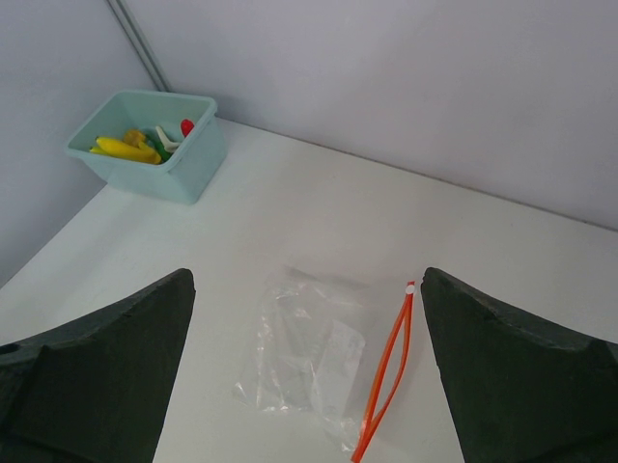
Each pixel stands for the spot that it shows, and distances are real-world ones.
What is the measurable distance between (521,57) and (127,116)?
0.841 m

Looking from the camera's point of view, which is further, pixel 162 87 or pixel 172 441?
pixel 162 87

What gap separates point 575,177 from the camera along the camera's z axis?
612mm

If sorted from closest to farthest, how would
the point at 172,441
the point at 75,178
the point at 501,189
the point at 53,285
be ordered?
1. the point at 172,441
2. the point at 501,189
3. the point at 53,285
4. the point at 75,178

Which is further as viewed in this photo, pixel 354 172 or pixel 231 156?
pixel 231 156

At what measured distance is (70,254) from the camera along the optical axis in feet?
2.662

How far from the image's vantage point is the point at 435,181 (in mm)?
761

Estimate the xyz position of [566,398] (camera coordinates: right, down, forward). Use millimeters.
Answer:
(45, 30, 66)

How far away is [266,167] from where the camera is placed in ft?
2.822

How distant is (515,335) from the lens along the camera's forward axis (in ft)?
0.273

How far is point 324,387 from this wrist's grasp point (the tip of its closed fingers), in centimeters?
38.3

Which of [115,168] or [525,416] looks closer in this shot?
[525,416]

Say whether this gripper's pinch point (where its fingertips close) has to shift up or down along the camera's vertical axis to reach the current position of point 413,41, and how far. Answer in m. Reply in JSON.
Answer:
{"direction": "up", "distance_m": 0.307}

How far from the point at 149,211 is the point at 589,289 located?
854mm

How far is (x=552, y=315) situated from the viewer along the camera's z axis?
1.893ft

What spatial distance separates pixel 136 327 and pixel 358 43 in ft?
2.089

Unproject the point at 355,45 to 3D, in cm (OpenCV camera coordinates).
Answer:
(7.3, -31.1, 63.0)

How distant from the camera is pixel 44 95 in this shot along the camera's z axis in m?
0.795

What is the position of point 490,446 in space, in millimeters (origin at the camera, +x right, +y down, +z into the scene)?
(45, 54, 95)

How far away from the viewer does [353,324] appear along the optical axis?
62.1cm

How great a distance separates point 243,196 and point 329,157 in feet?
0.687

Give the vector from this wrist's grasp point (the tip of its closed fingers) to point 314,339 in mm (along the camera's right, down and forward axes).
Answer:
(5, 160, 469)

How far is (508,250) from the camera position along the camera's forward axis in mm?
650

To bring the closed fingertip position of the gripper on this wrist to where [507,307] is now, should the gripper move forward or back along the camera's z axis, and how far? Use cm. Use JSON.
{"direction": "back", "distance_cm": 5.2}

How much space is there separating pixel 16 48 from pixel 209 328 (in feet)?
2.167

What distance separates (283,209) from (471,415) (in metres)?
0.694

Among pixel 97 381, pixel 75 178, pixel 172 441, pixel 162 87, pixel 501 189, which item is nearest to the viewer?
pixel 97 381
